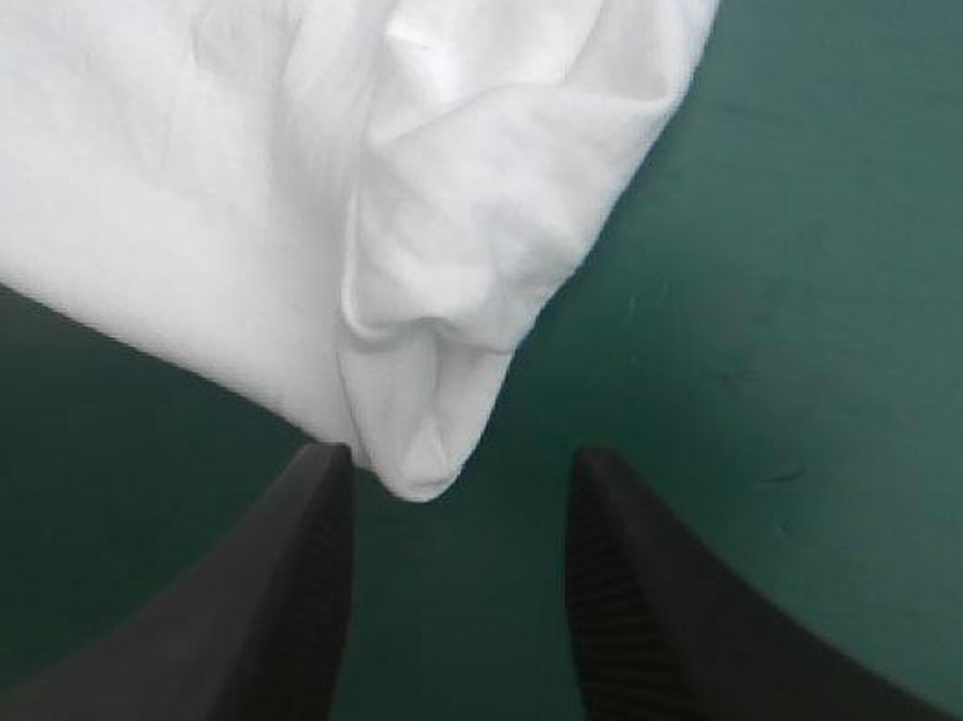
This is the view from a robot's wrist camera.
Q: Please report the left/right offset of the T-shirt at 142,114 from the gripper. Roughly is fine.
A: It comes to 0.07 m left.
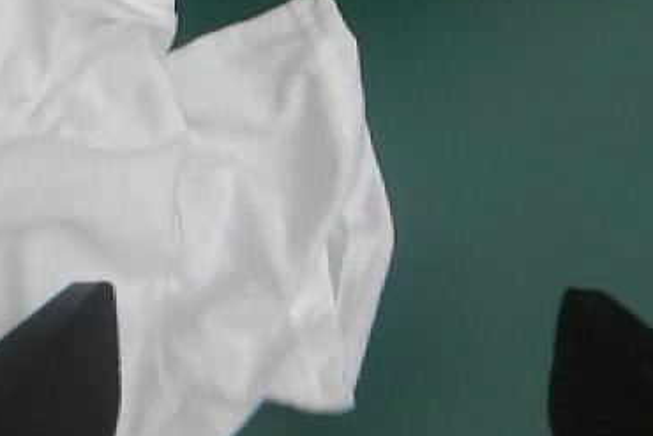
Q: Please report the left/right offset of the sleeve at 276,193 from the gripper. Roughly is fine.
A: It comes to 0.02 m left.
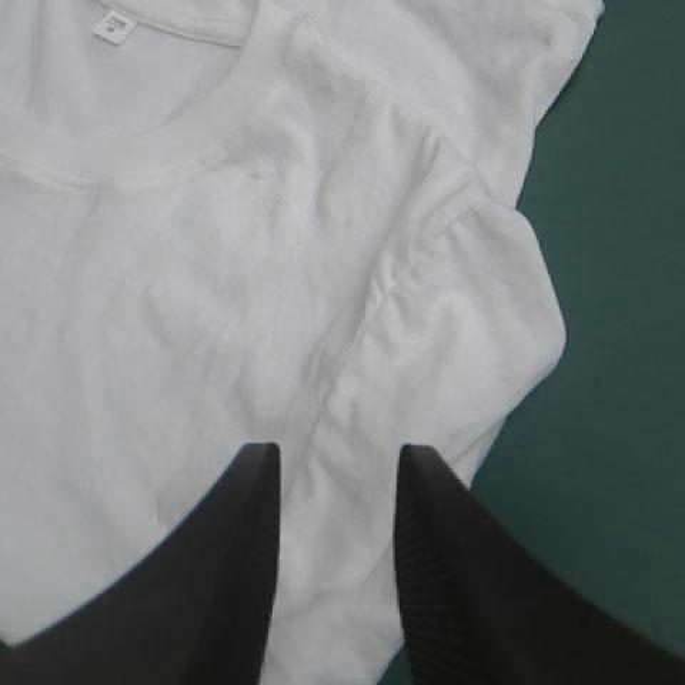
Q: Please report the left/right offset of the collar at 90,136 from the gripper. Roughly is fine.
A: It comes to 0.11 m left.
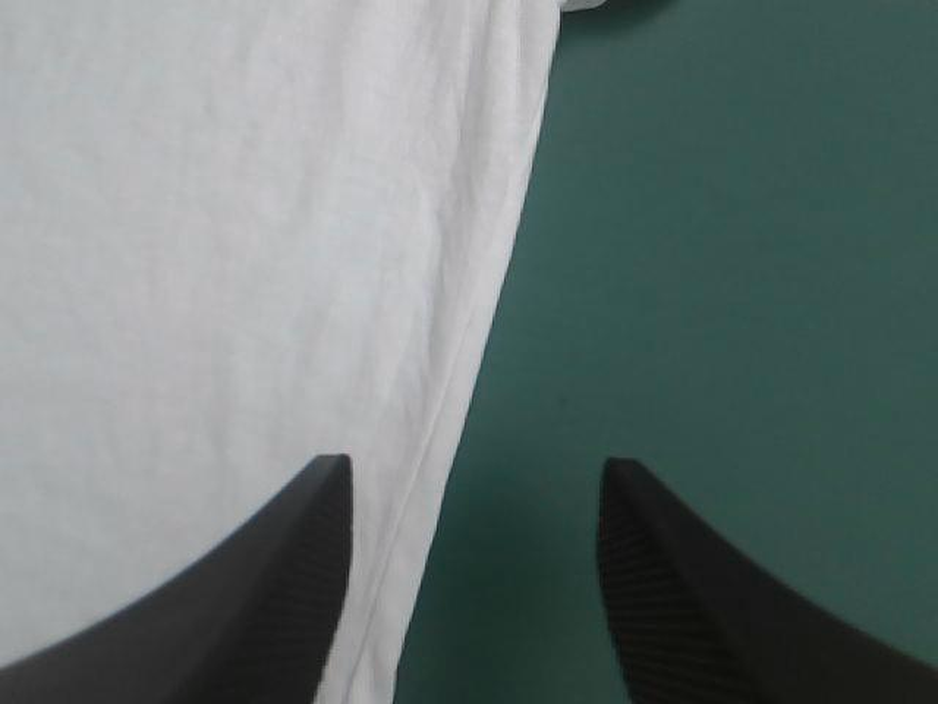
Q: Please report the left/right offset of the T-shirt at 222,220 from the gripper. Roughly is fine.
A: It comes to 0.10 m left.
